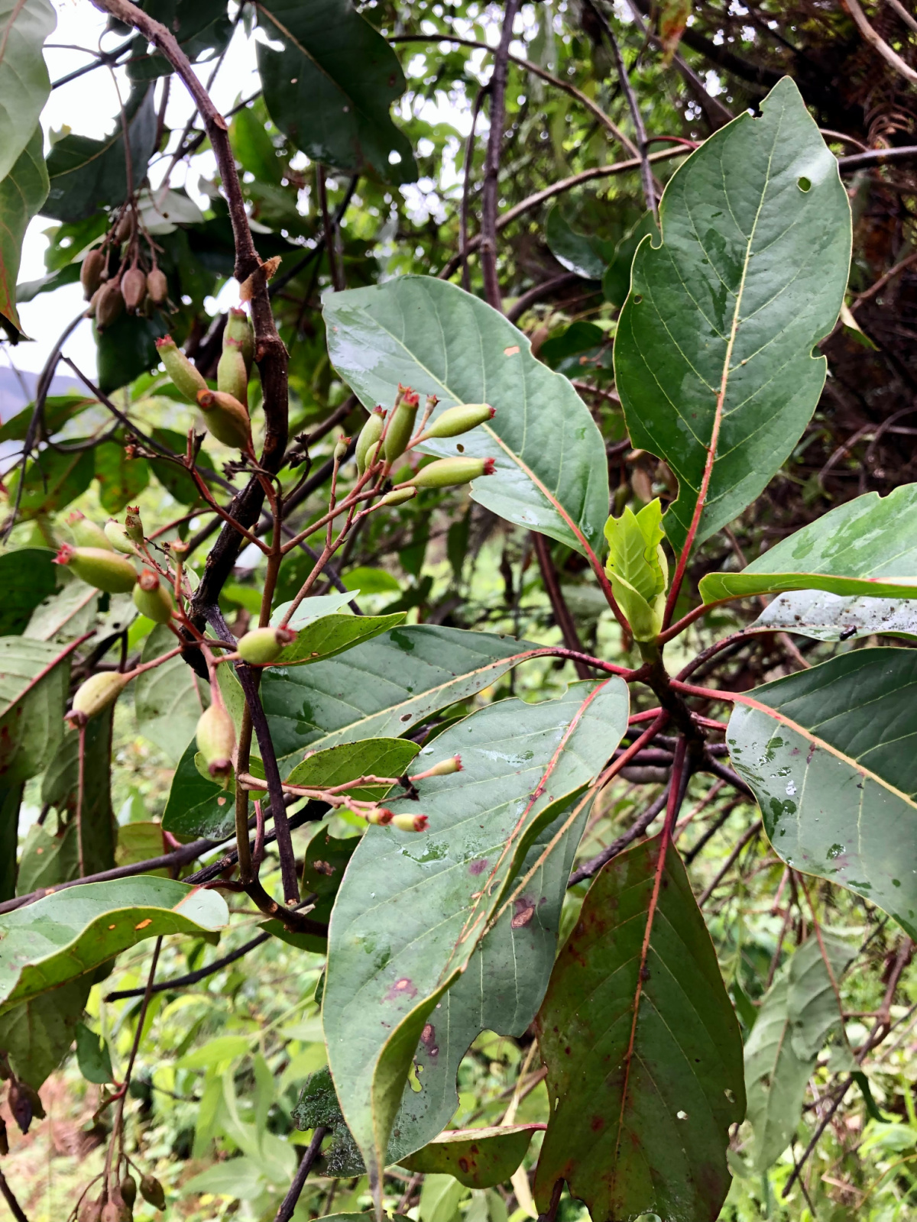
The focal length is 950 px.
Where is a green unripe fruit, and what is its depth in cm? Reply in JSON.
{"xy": [452, 472], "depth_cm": 19.4}
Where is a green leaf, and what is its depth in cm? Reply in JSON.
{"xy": [446, 885], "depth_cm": 18.1}
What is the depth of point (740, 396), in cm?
24.2
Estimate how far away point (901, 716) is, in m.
0.212
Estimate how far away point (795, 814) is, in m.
0.211
